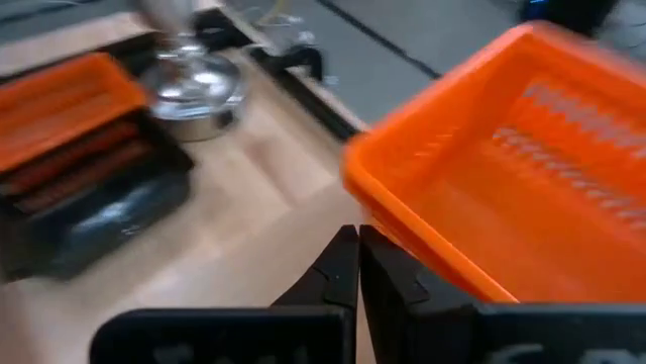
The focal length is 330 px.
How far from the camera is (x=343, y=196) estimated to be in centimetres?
35.9

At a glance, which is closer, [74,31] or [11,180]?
[11,180]

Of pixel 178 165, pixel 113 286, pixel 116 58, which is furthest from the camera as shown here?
pixel 116 58

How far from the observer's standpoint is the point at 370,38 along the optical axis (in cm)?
221.1

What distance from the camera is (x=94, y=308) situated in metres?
0.275

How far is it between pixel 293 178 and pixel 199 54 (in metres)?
0.177

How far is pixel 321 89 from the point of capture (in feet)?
1.416

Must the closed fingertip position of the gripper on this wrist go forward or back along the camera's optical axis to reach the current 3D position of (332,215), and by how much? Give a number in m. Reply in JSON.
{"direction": "forward", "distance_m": 0.234}

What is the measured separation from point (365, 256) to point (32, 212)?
34.7 cm

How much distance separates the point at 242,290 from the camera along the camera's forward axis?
0.292m

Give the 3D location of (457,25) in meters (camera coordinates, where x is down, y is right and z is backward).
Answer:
(-1.130, 0.917, -2.367)

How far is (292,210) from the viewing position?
13.60 inches

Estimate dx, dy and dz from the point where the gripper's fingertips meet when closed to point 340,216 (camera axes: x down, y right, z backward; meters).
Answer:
(0.017, 0.000, -0.234)

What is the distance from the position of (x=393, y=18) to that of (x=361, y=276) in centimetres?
262.9

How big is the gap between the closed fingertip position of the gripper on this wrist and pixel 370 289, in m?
0.026

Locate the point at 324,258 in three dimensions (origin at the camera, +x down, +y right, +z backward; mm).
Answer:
(18, -2, -79)

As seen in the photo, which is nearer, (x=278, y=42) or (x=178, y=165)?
(x=178, y=165)

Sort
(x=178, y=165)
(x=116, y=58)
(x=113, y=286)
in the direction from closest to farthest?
1. (x=113, y=286)
2. (x=178, y=165)
3. (x=116, y=58)

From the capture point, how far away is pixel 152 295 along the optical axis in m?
0.285

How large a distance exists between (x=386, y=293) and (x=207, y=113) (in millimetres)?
351

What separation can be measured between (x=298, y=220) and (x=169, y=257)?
0.126m

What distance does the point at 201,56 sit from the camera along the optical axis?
37.6 centimetres

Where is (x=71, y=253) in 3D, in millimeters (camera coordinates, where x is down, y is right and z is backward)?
(62, -227, -285)

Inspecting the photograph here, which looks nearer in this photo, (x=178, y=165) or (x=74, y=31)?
(x=178, y=165)

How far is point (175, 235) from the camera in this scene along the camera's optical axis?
0.322 m

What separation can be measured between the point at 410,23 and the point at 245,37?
2.197m

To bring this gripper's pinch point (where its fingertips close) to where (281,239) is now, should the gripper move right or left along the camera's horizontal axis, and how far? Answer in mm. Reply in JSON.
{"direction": "left", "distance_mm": 60}
